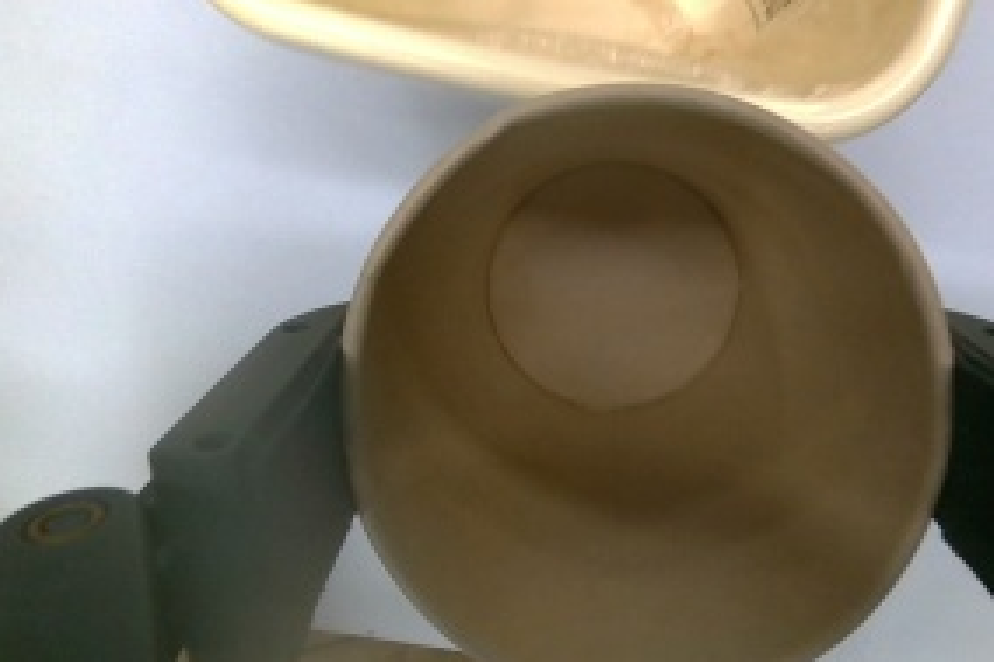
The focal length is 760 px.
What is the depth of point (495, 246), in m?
0.162
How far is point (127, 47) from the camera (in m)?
0.284
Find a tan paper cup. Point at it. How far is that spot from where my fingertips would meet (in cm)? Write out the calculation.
Where the fingertips would meet: pixel (626, 348), depth: about 11.2 cm
Tan paper cup: pixel (645, 334), depth: about 16.4 cm
Forward = object depth - fingertip depth = 16.4 - 11.2 = 5.2 cm
Right of the fingertips: about 0.8 cm
Down from the fingertips: about 0.0 cm
Distance = sqrt(forward^2 + right^2 + down^2) = sqrt(5.2^2 + 0.8^2 + 0.0^2) = 5.3 cm
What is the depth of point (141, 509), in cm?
6.4
